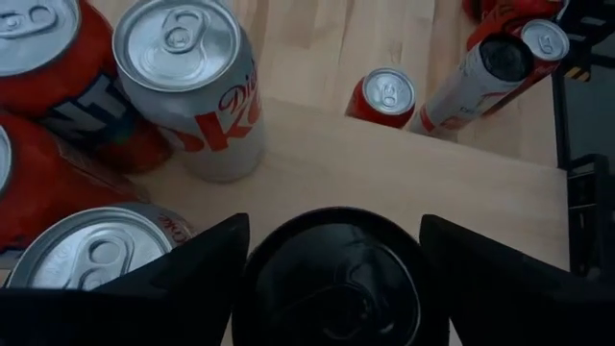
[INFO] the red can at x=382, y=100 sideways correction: Right: 61 millimetres
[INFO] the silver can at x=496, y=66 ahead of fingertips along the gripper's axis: 211 millimetres
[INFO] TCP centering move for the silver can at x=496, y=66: Right: 164 millimetres / up: 53 millimetres
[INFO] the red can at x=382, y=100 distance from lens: 303 millimetres
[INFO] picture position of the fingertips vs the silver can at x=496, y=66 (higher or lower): Lower
